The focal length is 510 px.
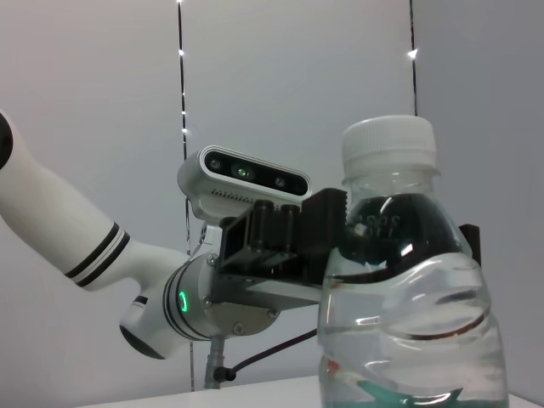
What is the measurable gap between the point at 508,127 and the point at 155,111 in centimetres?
52.7

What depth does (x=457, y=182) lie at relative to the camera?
0.822 m

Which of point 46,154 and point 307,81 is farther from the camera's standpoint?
point 307,81

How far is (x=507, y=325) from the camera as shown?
730 mm

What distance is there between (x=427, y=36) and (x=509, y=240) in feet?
1.255

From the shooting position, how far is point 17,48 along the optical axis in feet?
2.561

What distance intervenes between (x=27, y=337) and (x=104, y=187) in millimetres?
244

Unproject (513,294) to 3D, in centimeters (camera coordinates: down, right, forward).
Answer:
(12.3, 32.5, 71.6)

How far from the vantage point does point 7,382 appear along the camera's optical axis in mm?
745

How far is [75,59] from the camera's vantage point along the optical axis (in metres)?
0.803

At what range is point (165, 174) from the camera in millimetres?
826

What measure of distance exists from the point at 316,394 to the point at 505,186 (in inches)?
15.81

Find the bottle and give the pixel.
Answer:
[407, 298]

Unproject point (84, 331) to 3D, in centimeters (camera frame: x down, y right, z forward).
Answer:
(19.0, -29.0, 77.8)

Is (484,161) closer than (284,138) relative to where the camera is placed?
Yes

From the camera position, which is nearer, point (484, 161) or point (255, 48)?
point (484, 161)

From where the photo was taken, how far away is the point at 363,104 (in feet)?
2.968

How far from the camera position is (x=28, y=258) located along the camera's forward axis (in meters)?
0.762
